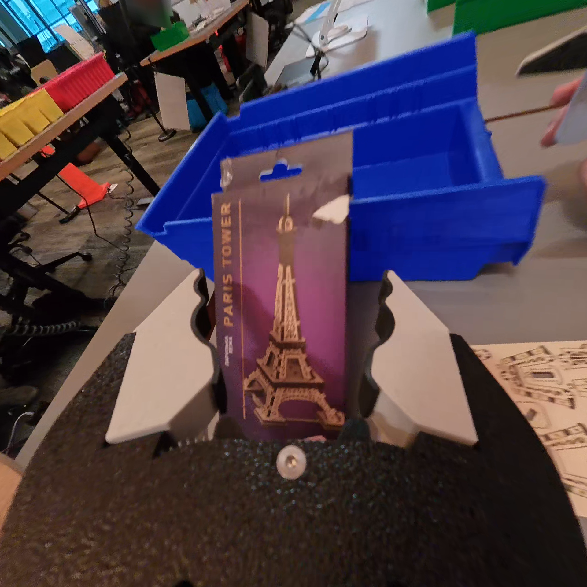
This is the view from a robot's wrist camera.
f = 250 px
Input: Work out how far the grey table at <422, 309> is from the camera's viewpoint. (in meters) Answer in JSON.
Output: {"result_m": 0.099}
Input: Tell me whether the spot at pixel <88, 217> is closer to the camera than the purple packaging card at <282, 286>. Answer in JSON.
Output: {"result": false}
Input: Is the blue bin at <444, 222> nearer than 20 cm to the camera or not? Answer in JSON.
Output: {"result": true}
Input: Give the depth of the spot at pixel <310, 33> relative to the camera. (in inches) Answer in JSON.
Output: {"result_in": 32.4}
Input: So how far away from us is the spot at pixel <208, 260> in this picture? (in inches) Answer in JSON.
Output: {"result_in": 9.6}
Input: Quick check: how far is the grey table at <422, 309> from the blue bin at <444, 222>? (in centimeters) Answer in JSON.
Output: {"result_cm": 8.3}
